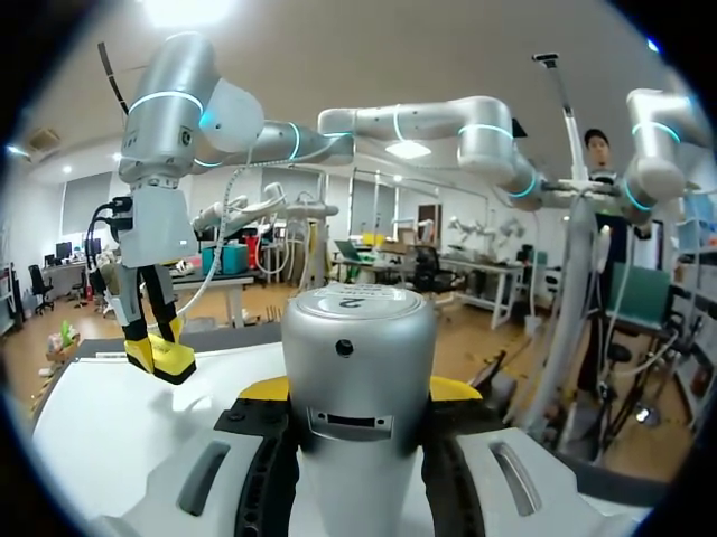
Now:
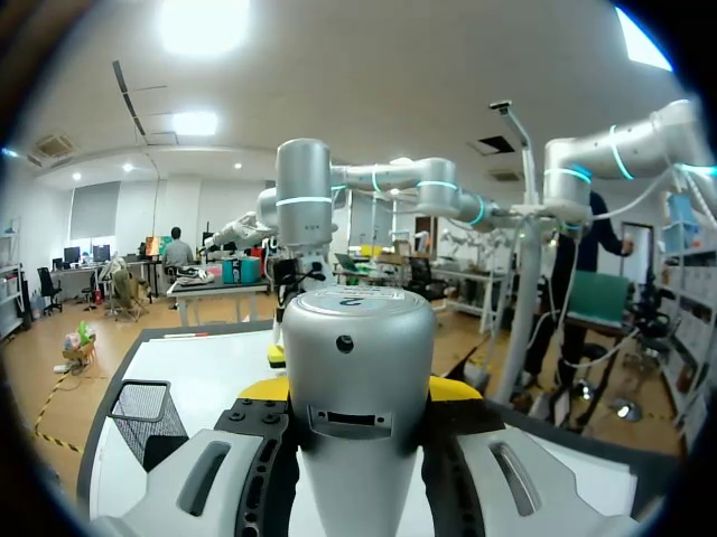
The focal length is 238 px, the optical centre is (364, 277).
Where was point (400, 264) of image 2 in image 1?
[404, 253]
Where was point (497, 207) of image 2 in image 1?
[545, 179]
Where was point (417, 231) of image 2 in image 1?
[420, 219]
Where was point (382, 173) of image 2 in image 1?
[407, 114]
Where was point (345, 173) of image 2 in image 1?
[354, 117]
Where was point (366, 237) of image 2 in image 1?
[368, 226]
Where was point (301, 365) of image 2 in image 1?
on the gripper
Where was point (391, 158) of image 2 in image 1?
[395, 141]
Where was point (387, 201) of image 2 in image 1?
[389, 188]
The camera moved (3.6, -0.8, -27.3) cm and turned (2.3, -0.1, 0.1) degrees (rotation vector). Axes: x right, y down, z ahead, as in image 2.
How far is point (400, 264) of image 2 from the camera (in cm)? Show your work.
Same point in image 1: (404, 253)
Lens distortion: small
Corrected for the turn = (404, 253) rotated by (-2.3, 0.1, -0.1) degrees = (404, 263)
Parallax in x = 404 - 400 = 4 px, too small to triangulate
Estimated depth ≈ 433.5 cm
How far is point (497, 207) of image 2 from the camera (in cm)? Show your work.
Same point in image 1: (545, 179)
Lens distortion: too large to triangulate
Estimated depth ≈ 84.0 cm
